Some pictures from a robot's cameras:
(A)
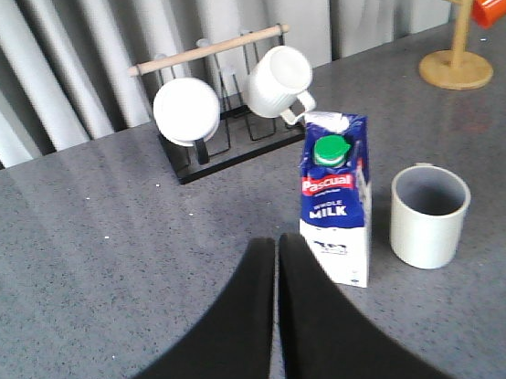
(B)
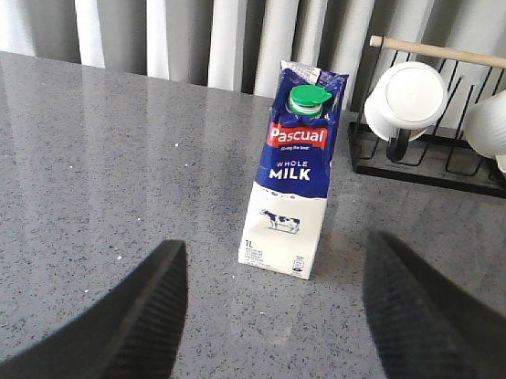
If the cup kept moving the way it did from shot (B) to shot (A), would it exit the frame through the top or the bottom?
The bottom.
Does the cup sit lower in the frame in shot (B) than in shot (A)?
No.
